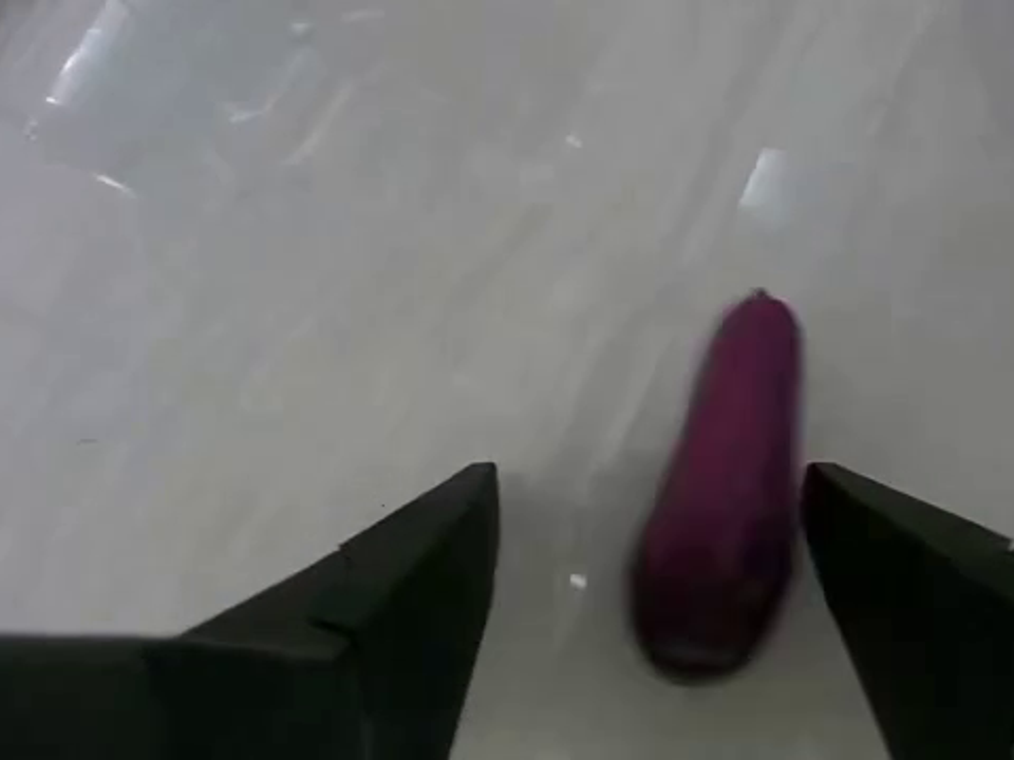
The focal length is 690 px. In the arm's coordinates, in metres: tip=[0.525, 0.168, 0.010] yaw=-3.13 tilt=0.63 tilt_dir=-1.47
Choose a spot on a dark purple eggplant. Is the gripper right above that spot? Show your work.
Dark purple eggplant: at (725, 497)
Spot straight below the gripper: (656, 506)
Gap right in the picture ≈ 0.010 m
Gap up in the picture ≈ 0.000 m
Picture right, in the arm's axes = (cos(yaw), sin(yaw)) = (cos(-3.13), sin(-3.13)) = (-1.000, -0.012)
Picture up, in the arm's axes = (-sin(yaw), cos(yaw)) = (0.012, -1.000)
Move = gap right × picture right + gap up × picture up = 0.010 × (-1.000, -0.012) + 0.000 × (0.012, -1.000) = (-0.010, 0.000) m
Target = tip + move = (0.525, 0.168) + (-0.010, 0.000) = (0.515, 0.168) m
Length of the move = √((-0.010)² + 0.000²) = 0.010 m
Lined up (within 0.02 m)? 0.010 < 0.02, so yes
